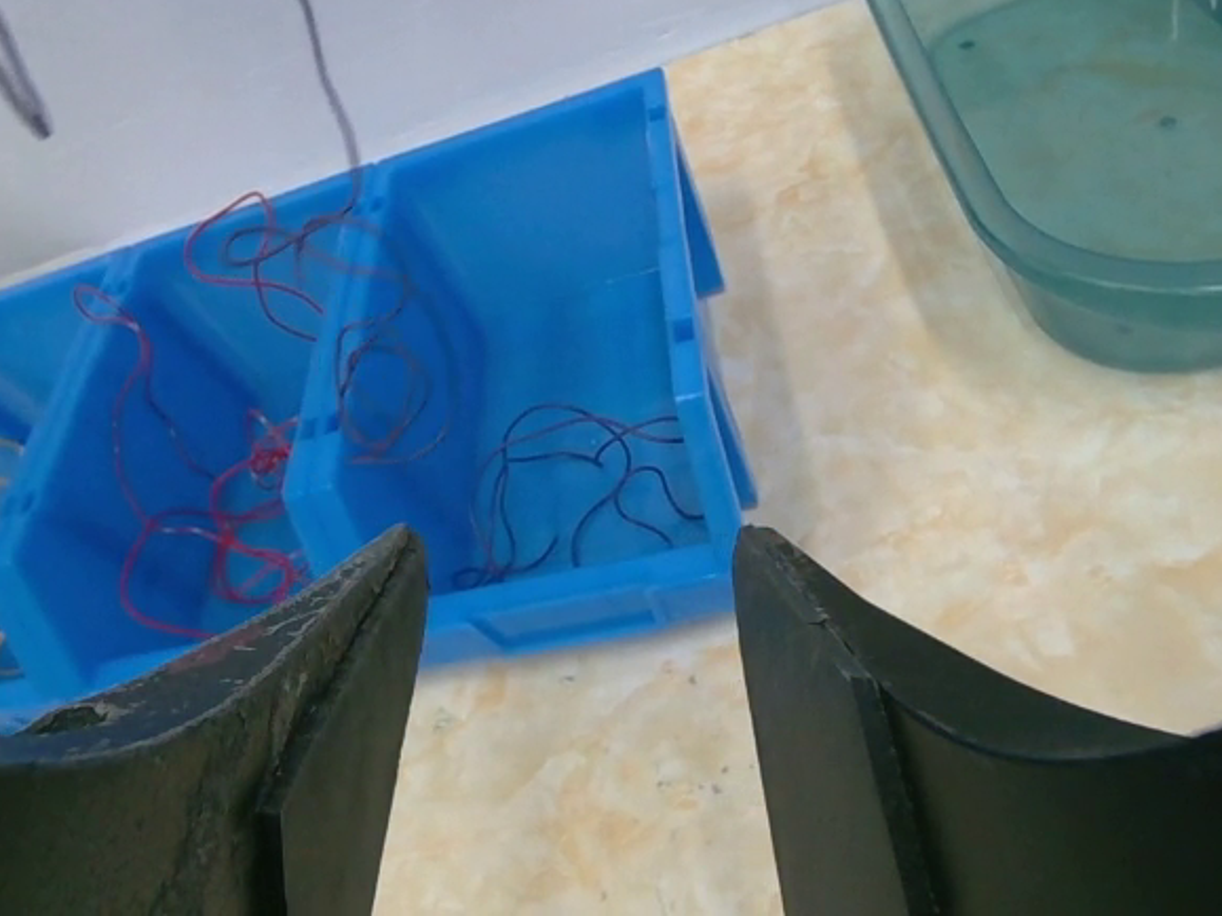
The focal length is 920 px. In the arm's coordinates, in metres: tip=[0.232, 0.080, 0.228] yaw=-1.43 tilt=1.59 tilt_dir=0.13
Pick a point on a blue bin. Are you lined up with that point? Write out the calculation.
Blue bin: pixel (541, 241)
Going straight down, the gripper lands at: (814, 881)
Offset right in the picture ~ -0.088 m
Offset up in the picture ~ 0.309 m
Picture right, in the arm's axes = (cos(yaw), sin(yaw)) = (cos(-1.43), sin(-1.43)) = (0.140, -0.990)
Picture up, in the arm's axes = (-sin(yaw), cos(yaw)) = (0.990, 0.140)
Move = offset right * picture right + offset up * picture up = -0.088 * (0.140, -0.990) + 0.309 * (0.990, 0.140) = (0.294, 0.130) m
New position = tip + move = (0.232, 0.080) + (0.294, 0.130) = (0.526, 0.210) m
Length of the move = sqrt(0.294**2 + 0.130**2) = 0.321 m
Lined up (within 0.02 m)? 0.321 >= 0.02, so no
